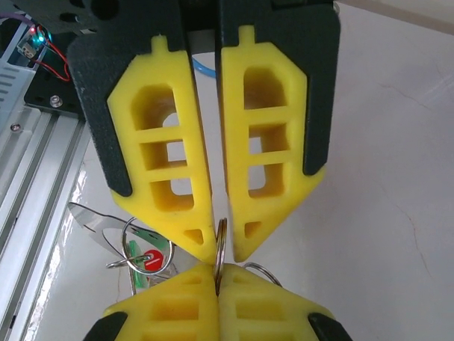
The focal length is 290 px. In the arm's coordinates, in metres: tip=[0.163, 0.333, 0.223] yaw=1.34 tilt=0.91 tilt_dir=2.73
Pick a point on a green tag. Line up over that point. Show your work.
Green tag: at (136, 277)
Where the gripper would land: (166, 298)
Error right in the picture ≈ -0.029 m
Error up in the picture ≈ 0.019 m
Picture right, in the arm's axes = (cos(yaw), sin(yaw)) = (cos(1.34), sin(1.34)) = (0.229, 0.973)
Picture up, in the arm's axes = (-sin(yaw), cos(yaw)) = (-0.973, 0.229)
Move = error right × picture right + error up × picture up = -0.029 × (0.229, 0.973) + 0.019 × (-0.973, 0.229) = (-0.025, -0.024) m
New position = tip + move = (0.163, 0.333) + (-0.025, -0.024) = (0.138, 0.309) m
Length of the move = √((-0.025)² + (-0.024)²) = 0.035 m
Lined up already (within 0.02 m)? 0.035 ≥ 0.02, so no
